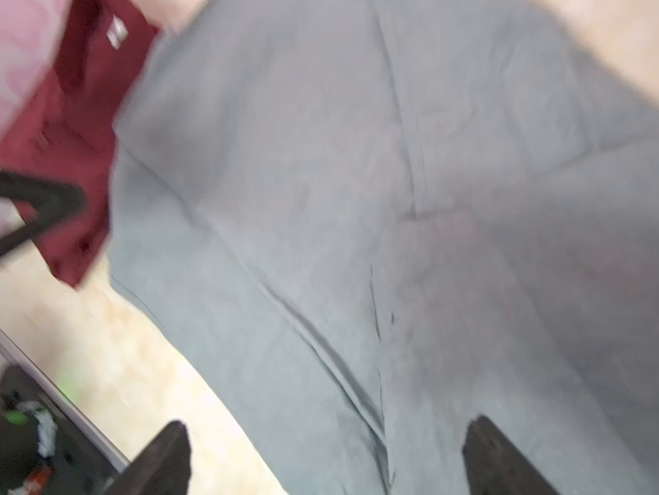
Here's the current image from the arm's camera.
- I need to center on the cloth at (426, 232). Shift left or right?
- Right
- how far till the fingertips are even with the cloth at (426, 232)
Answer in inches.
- 5 in
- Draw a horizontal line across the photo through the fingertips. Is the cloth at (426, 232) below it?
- No
